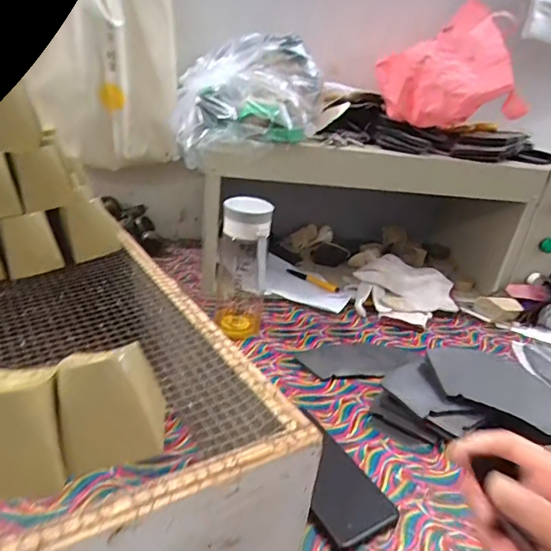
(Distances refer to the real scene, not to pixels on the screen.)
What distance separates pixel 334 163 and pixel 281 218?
30.5 cm

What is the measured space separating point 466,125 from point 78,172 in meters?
0.67

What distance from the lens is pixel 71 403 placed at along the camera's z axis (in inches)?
10.52

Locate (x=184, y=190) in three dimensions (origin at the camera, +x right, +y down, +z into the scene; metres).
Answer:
(-0.188, -0.177, 0.931)

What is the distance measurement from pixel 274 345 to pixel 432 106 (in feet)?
1.54

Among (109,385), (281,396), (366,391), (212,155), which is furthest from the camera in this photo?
(212,155)

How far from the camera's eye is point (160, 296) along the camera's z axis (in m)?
0.48

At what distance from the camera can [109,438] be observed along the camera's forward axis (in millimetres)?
272

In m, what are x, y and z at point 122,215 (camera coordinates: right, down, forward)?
(-0.307, -0.121, 0.902)

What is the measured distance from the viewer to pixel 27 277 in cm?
53.0

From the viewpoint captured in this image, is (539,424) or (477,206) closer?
(539,424)

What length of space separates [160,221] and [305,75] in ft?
1.53

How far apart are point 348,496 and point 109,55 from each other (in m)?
0.78

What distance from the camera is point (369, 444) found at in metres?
0.52

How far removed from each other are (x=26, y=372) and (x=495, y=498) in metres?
0.28

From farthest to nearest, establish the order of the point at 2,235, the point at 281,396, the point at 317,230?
the point at 317,230
the point at 2,235
the point at 281,396

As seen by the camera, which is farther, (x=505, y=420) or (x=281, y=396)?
(x=505, y=420)

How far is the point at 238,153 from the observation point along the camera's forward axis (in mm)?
700

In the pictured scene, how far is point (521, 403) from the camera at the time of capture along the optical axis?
22.19 inches

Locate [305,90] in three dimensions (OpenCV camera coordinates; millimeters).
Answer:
(49, -308, 747)

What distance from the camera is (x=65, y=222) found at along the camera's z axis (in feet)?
1.80

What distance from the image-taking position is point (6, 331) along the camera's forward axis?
425mm

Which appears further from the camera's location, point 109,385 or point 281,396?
point 281,396
